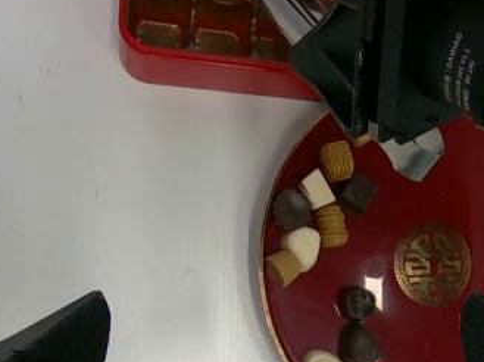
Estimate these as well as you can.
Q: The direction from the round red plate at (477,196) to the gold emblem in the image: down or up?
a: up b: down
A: b
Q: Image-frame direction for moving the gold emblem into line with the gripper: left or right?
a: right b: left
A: b
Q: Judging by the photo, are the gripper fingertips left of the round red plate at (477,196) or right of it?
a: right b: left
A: b
